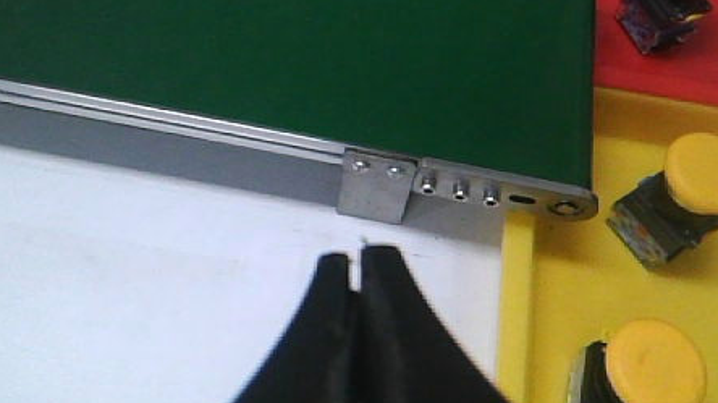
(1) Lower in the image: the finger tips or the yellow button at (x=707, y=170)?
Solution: In the image, the finger tips appear lower than the yellow button at (x=707, y=170).
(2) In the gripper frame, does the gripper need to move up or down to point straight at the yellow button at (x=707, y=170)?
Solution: Move the gripper down.
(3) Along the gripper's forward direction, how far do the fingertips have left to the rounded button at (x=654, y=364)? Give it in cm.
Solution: The rounded button at (x=654, y=364): 15.1 centimetres.
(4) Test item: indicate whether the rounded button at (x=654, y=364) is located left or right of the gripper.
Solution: It's right for the rounded button at (x=654, y=364).
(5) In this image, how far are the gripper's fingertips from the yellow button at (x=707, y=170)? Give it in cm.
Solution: roughly 27.6 centimetres
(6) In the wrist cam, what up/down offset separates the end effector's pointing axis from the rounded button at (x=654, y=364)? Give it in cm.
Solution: A correction of 13.1 centimetres down.
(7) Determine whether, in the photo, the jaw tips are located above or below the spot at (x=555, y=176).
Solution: In the photo, the jaw tips are below the spot at (x=555, y=176).
